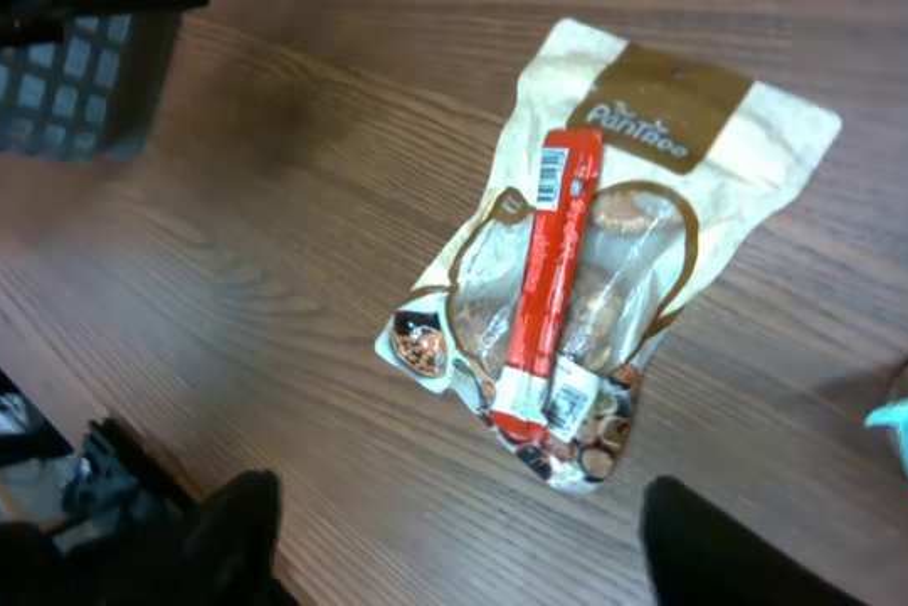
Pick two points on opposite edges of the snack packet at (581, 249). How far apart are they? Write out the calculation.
Actual size ≈ 21.8 cm
Edges: (472, 411), (707, 64)
Size in the image = √((707 - 472)² + (411 - 64)²) = 419 px
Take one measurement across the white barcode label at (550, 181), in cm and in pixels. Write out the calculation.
Actual size ≈ 3.1 cm
Edges: (547, 209), (555, 149)
Size in the image = √((555 - 547)² + (209 - 149)²) = 61 px
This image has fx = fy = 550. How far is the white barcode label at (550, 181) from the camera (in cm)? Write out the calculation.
Depth = focal length × actual size / size in the image = 550 × 3.1 / 61 = 28.0 cm
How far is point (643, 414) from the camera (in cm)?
28.8
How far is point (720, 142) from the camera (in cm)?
25.8
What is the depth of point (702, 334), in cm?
27.6
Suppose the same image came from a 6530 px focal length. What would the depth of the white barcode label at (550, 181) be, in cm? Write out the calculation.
Depth = focal length × actual size / size in the image = 6530 × 3.1 / 61 = 331.9 cm
